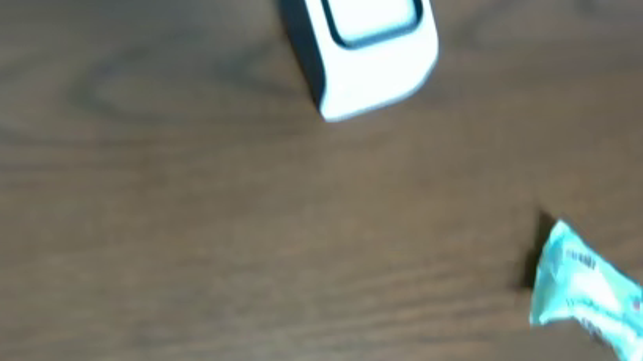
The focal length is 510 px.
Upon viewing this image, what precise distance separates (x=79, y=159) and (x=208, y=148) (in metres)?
0.089

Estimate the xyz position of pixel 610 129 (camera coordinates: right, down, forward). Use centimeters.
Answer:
(25.0, -4.3, 45.9)

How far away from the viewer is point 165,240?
1.136 ft

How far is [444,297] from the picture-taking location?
384 mm

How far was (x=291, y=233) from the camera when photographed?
1.210 ft

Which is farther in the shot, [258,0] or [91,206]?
[258,0]

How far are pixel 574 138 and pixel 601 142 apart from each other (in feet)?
0.085

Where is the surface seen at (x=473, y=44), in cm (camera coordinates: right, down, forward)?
(12.8, -11.4, 44.7)

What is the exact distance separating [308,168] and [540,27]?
25.1 centimetres

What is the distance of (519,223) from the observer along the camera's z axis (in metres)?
0.415

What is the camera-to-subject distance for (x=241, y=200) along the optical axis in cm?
36.6

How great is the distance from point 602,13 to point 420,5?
0.232m

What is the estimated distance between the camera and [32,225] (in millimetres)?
328

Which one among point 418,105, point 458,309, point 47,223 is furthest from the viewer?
point 418,105

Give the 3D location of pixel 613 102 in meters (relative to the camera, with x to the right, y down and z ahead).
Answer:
(0.256, -0.067, 0.467)

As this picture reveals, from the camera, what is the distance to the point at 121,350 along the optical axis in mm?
322

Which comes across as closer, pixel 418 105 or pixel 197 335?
pixel 197 335

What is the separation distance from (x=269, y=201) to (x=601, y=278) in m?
0.250

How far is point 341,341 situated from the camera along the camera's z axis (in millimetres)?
357

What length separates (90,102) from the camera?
35.7cm

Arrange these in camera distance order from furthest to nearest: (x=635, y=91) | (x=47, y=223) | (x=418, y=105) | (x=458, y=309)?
(x=635, y=91), (x=418, y=105), (x=458, y=309), (x=47, y=223)

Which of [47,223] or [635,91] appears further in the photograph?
[635,91]

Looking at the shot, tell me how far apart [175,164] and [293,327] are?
0.469 feet
